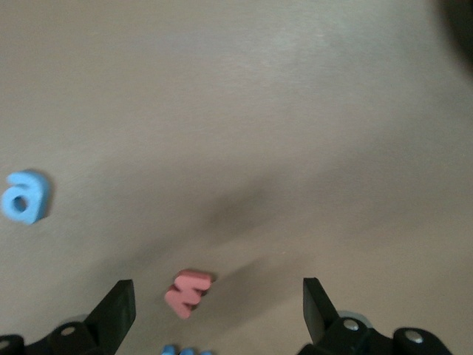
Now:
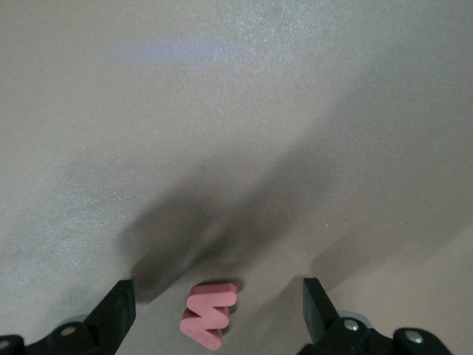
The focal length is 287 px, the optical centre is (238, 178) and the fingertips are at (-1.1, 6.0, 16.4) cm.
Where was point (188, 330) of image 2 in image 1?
[169, 300]
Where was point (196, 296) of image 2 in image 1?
[182, 278]
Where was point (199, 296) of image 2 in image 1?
[184, 278]
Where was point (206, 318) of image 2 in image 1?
[185, 294]
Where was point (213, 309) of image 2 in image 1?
[192, 289]
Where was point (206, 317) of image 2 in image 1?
[185, 294]
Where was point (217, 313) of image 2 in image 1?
[193, 292]
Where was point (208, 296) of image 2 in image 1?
[190, 279]
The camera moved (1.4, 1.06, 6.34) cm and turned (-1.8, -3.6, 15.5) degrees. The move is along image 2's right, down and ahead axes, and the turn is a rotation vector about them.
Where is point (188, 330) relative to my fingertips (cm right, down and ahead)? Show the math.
Same point in image 1: (169, 300)
Lens distortion: small
Without the rotation = (169, 300) rotated by (1.8, 3.6, -15.5) degrees = (221, 300)
Disparity in x = 221 - 188 = 33 px
Pixels from centre = 221 - 238 = -17 px
Depth = (focal length * move right - pixels from centre * move ahead) / disparity = (287 * 1.4 - (-17) * 6.34) / 33 = (401.8 - (-107.78)) / 33 = 509.58 / 33 = 15.4 cm
Right of the camera = (x - centre x) * depth / focal length = (188 - 238) * 15.4 / 287 = -2.7 cm
Down from the camera = (y - centre y) * depth / focal length = (330 - 178) * 15.4 / 287 = 8.2 cm
Offset = (right, down, depth) - fingertips = (-2.7, 8.2, 15.4) - (-1.1, 6.0, 16.4) = (-1.6, 2.2, -1.0) cm
Is that point where the fingertips would close? no
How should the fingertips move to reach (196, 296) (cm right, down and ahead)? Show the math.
Same point in image 1: (182, 278)
Lens distortion: small
Without the rotation = (182, 278) rotated by (1.8, 3.6, -15.5) degrees = (228, 276)
Disparity in x = 228 - 196 = 32 px
Pixels from centre = 228 - 238 = -10 px
Depth = (focal length * move right - pixels from centre * move ahead) / disparity = (287 * 1.4 - (-10) * 6.34) / 32 = (401.8 - (-63.4)) / 32 = 465.2 / 32 = 14.5 cm
Right of the camera = (x - centre x) * depth / focal length = (196 - 238) * 14.5 / 287 = -2.1 cm
Down from the camera = (y - centre y) * depth / focal length = (296 - 178) * 14.5 / 287 = 6.0 cm
Offset = (right, down, depth) - fingertips = (-2.1, 6.0, 14.5) - (-1.1, 6.0, 16.4) = (-1.0, 0.0, -1.9) cm
Is that point where the fingertips would close? yes
